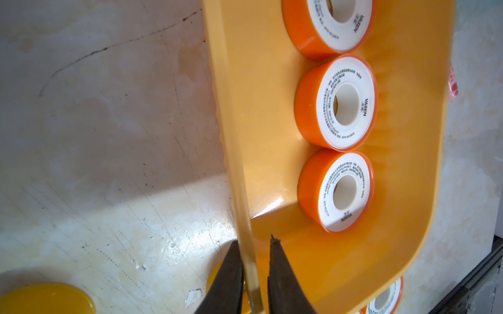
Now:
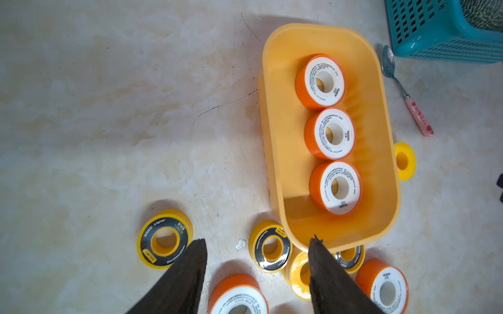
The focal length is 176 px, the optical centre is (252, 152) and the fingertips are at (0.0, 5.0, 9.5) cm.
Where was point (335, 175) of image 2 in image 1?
[341, 175]
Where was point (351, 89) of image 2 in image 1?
[382, 19]
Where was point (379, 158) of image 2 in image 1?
[407, 145]
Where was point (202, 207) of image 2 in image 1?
[108, 263]
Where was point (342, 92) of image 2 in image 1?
[367, 25]
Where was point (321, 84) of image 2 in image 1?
[329, 5]
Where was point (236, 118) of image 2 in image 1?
[159, 78]
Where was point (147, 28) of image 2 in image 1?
out of view
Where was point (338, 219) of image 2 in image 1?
[337, 236]
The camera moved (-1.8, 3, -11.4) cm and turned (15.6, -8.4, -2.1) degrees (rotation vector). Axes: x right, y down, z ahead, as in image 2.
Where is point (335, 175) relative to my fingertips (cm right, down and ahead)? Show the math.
In image 1: (341, 175)
Lens distortion: small
Without the rotation = (341, 175) rotated by (-15.6, 8.4, 2.1) degrees = (384, 237)
Disparity in y = 237 - 175 = 62 px
Pixels from centre = 237 - 152 = 85 px
Depth = (focal length · move down - pixels from centre · move ahead) / disparity = (176 · 3 - 85 · (-11.4)) / 62 = (528 - (-969)) / 62 = 1497 / 62 = 24.1 cm
Right of the camera ≈ 11.4 cm
Down from the camera ≈ 3.0 cm
Offset = (right, down, depth) - fingertips = (11.4, 3.0, 24.1) - (0.0, 5.0, 9.5) = (11.4, -2.0, 14.6) cm
Between the fingers? no
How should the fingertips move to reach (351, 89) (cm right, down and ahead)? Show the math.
In image 1: (382, 19)
Lens distortion: small
Without the rotation = (382, 19) rotated by (-15.6, 8.4, 2.1) degrees = (406, 77)
Disparity in x = 406 - 351 = 55 px
Pixels from centre = 406 - 252 = 154 px
Depth = (focal length · move right - pixels from centre · move ahead) / disparity = (176 · (-1.8) - 154 · (-11.4)) / 55 = (-316.8 - (-1755.6)) / 55 = 1438.8 / 55 = 26.2 cm
Right of the camera ≈ 14.7 cm
Down from the camera ≈ -8.8 cm
Offset = (right, down, depth) - fingertips = (14.7, -8.8, 26.2) - (0.0, 5.0, 9.5) = (14.7, -13.8, 16.7) cm
Between the fingers? no
